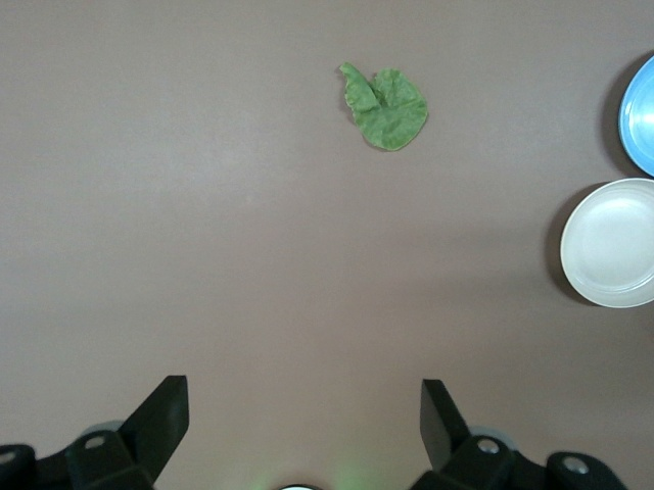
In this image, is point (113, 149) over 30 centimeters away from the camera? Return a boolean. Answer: True
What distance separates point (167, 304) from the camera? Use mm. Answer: 660
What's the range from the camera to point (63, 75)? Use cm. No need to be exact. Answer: 60
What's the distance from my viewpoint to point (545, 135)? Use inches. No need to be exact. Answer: 23
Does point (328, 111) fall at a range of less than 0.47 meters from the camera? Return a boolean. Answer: False
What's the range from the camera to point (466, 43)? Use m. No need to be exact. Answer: 0.58
